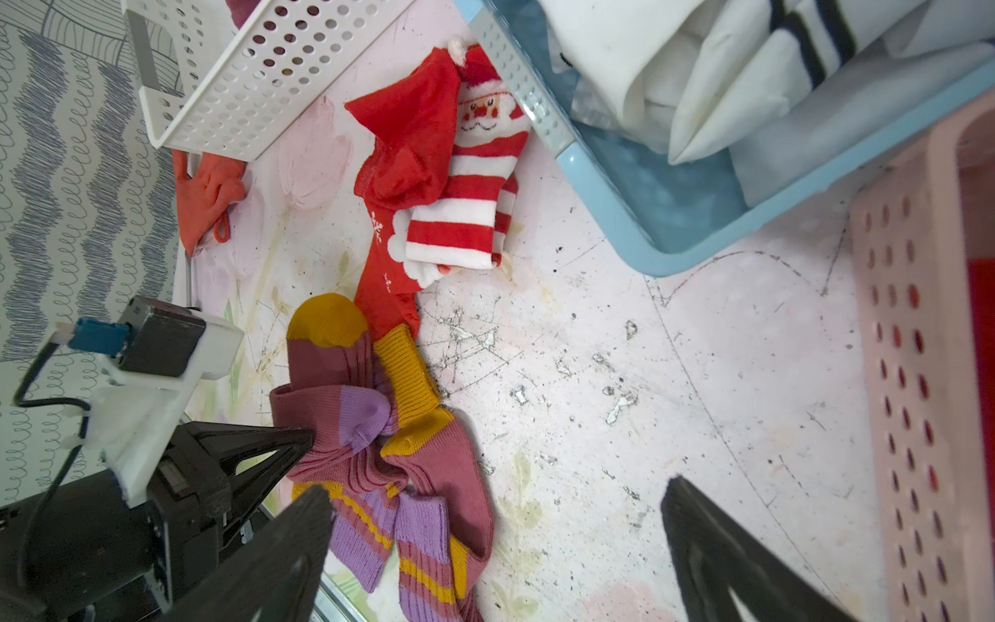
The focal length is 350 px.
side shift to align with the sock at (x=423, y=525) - 5.7 cm to the left
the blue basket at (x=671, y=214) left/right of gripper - Right
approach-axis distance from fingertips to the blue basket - 13.8 cm
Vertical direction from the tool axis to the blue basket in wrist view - Up
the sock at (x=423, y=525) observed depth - 27.8 cm
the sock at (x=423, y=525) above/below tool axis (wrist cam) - 18.4 cm down
